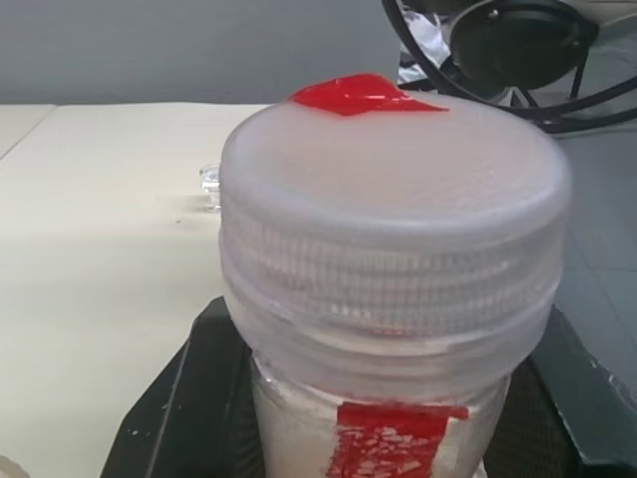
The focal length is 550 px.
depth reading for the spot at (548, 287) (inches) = 2.3
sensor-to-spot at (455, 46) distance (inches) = 11.2
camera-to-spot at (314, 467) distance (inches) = 2.5
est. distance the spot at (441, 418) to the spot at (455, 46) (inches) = 10.3
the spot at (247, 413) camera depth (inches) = 2.5
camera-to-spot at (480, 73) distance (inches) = 11.4
